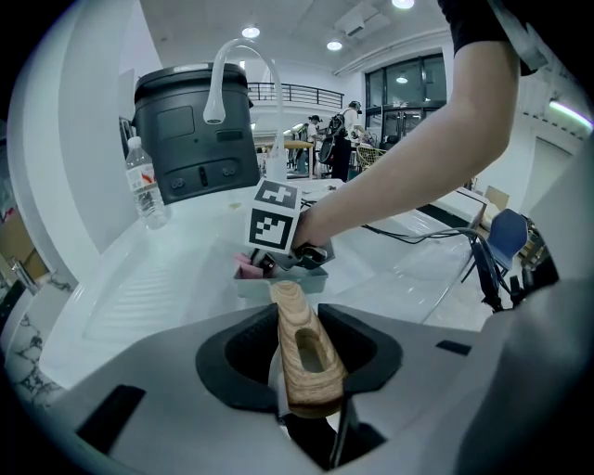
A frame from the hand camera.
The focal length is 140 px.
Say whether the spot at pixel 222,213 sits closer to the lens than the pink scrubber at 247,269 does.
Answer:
no
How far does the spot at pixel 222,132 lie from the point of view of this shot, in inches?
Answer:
I'd estimate 18.8 inches.
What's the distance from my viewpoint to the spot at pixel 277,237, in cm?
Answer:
18.5 centimeters from the camera.
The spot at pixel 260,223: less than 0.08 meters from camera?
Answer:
no
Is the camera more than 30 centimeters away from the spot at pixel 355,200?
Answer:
no
